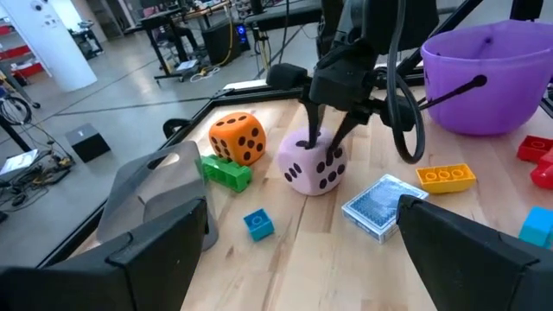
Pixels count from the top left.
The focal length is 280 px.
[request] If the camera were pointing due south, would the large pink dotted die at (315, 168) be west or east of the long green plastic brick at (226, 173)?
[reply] west
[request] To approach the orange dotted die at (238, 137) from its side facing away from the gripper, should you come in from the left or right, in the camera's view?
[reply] left
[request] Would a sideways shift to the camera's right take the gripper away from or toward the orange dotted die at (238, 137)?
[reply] away from
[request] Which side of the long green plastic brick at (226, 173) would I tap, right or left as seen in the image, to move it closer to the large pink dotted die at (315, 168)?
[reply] left
